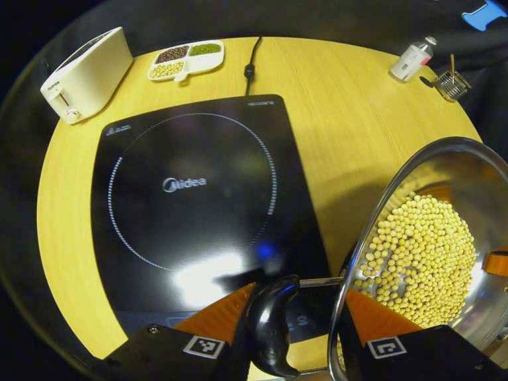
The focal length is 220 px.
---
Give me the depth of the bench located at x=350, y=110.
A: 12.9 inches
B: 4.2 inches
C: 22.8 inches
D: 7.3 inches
A
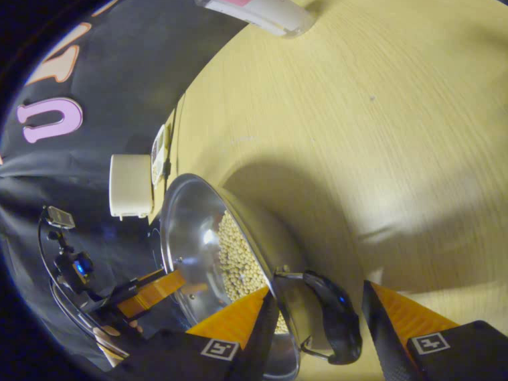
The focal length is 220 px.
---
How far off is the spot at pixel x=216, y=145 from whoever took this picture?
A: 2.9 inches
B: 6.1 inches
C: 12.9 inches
C
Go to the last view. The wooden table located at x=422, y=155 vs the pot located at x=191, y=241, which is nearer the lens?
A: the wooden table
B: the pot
A
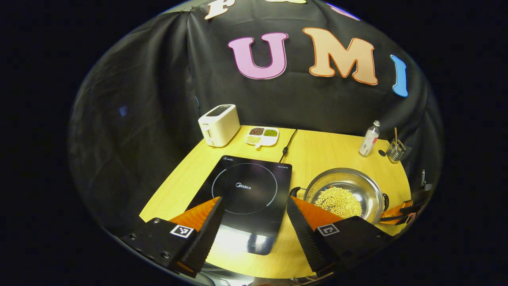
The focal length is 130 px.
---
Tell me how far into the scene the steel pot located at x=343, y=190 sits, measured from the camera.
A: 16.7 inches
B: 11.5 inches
B
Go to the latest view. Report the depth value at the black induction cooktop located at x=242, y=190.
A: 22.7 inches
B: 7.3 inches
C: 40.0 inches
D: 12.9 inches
D
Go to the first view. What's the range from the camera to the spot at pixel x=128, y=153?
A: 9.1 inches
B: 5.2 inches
A
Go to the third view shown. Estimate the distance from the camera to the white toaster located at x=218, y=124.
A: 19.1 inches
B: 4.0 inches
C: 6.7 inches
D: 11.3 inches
A
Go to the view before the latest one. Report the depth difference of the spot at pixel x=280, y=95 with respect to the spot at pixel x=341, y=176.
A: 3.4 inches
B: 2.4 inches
B
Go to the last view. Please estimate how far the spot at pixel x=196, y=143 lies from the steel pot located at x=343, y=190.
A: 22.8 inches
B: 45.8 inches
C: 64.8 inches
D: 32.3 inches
D
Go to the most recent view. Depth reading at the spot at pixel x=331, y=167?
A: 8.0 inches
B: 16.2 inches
B
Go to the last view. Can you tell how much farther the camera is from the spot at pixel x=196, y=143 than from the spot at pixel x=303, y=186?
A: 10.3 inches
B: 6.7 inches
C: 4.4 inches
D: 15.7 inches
D
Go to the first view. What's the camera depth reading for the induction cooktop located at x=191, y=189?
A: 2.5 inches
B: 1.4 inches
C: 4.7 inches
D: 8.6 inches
D
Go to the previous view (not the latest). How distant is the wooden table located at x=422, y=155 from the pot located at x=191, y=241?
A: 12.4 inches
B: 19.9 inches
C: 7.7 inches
A
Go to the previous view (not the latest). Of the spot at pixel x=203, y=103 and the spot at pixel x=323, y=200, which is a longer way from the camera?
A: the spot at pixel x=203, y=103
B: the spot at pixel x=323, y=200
A
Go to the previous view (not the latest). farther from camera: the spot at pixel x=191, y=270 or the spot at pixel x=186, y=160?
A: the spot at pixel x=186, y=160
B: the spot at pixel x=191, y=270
A
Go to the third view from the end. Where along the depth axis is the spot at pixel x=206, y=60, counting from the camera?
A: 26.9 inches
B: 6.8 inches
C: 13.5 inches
C
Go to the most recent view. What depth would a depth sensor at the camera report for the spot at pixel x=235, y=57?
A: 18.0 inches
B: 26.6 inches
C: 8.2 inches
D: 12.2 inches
A
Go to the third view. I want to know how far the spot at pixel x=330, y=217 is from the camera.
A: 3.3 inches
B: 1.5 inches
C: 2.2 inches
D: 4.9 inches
A
